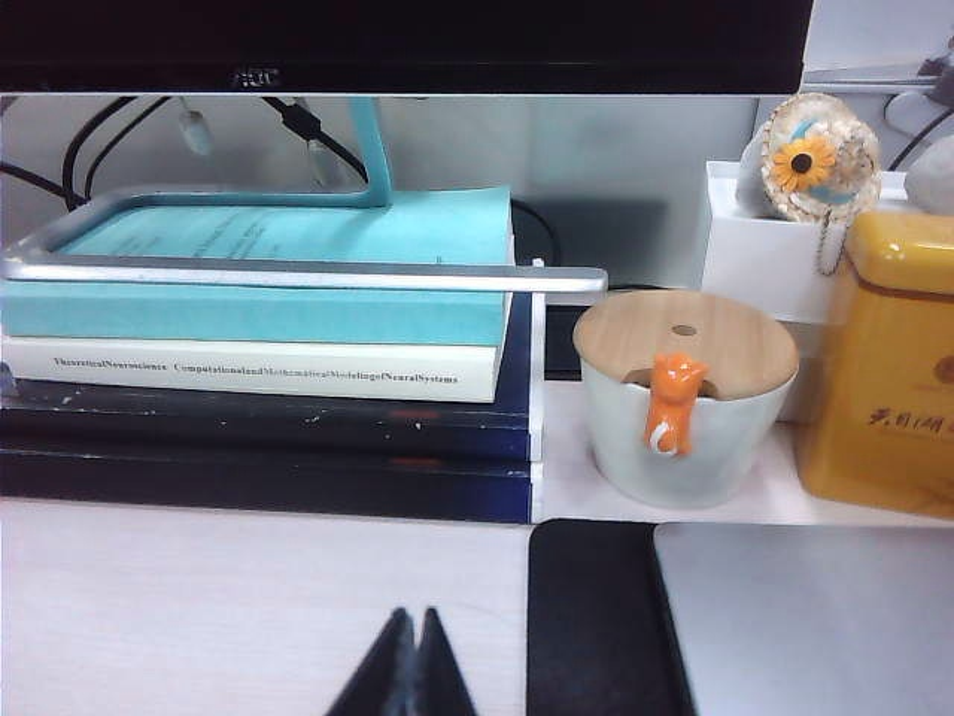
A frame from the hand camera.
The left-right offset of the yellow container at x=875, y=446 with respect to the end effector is 19.0 cm to the right.
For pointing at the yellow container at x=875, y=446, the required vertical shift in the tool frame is down.
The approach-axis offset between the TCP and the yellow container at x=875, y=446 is 19.5 cm.
